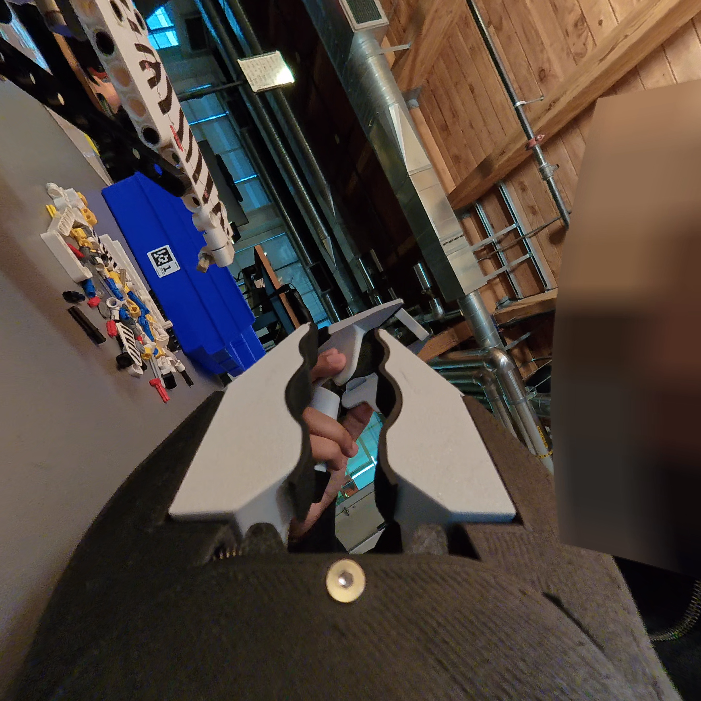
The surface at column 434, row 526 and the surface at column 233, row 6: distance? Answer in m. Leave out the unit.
6.379
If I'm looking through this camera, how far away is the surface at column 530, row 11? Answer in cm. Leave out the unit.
229.2
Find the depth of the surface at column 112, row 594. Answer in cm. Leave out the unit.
5.1
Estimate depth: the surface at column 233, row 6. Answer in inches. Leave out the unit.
171.7
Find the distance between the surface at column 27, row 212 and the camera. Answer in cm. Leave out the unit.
19.8
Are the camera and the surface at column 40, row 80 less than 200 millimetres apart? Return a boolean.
True
